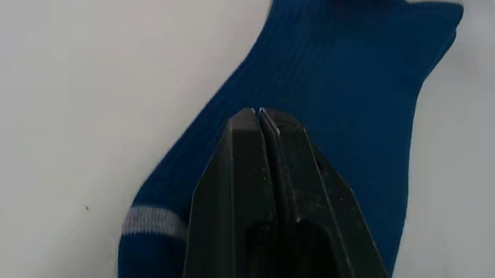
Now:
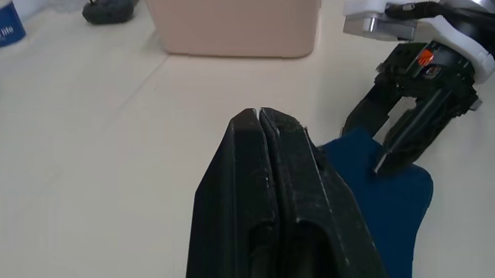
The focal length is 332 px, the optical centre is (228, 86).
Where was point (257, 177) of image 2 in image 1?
on the gripper
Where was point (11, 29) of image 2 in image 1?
out of view
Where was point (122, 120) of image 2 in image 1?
out of view
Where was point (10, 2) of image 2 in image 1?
out of view
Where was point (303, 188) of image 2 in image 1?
on the gripper
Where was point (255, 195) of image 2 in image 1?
on the gripper
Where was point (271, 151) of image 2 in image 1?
on the gripper
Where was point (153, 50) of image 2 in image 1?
out of view
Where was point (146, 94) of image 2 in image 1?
out of view
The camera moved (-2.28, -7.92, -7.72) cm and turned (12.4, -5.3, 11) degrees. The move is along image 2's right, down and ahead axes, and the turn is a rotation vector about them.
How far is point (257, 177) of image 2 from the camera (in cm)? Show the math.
In image 1: it moves with the camera, so can't triangulate
Depth by eye ≈ 6.3 cm
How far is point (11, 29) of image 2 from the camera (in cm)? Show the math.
In image 1: out of view, so can't triangulate
Depth by eye ≈ 57.7 cm
